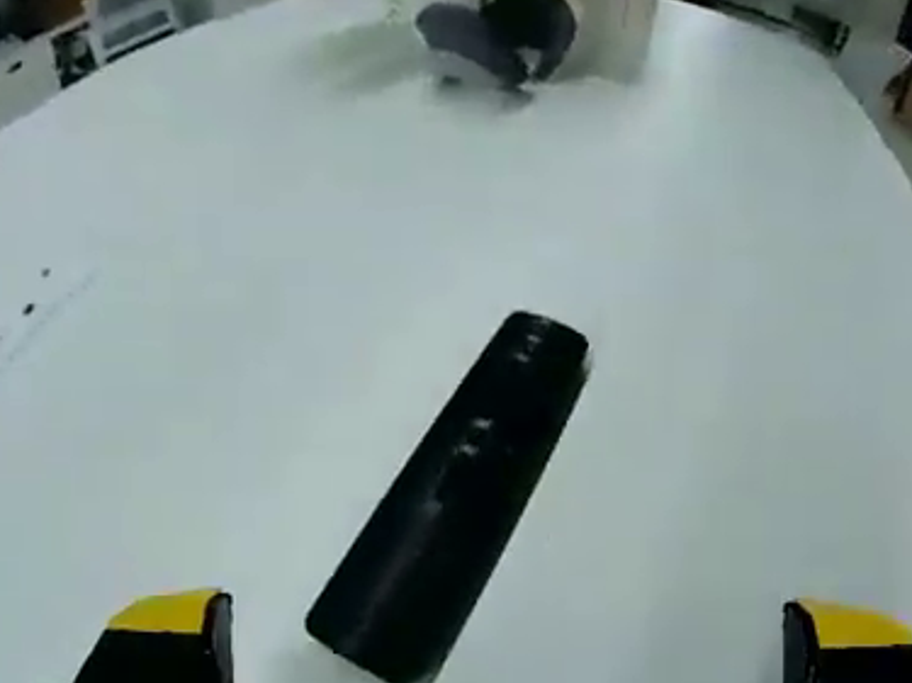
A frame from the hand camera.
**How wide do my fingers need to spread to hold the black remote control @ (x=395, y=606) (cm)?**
4.1 cm

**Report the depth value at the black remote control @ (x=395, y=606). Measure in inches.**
5.2 in

